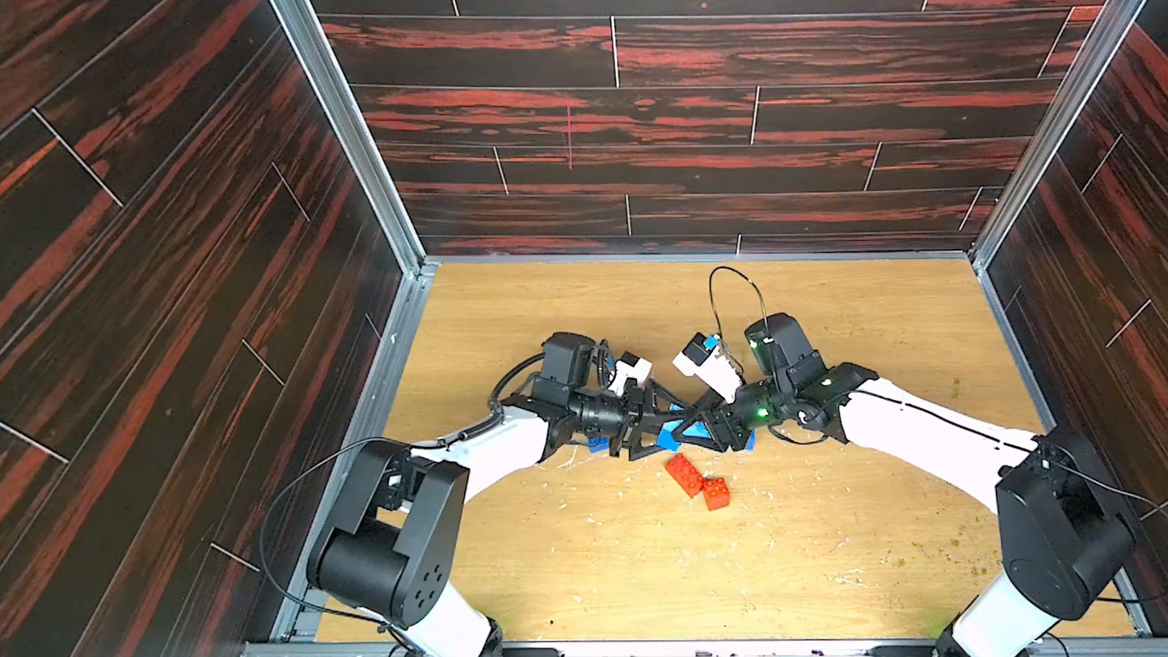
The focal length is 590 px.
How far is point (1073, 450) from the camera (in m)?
0.47
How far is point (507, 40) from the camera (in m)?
0.90
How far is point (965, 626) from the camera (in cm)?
63.3
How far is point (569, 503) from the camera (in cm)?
90.6
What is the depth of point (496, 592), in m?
0.83
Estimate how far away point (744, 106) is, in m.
0.97
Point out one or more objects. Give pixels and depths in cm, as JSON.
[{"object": "red 2x2 brick", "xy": [717, 494], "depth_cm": 87.3}]
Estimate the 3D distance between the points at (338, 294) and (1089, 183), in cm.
123.3
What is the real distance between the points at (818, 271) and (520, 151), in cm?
62.1
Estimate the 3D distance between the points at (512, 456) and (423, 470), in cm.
11.6
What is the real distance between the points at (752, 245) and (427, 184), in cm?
64.5
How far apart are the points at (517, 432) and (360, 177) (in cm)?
69.8
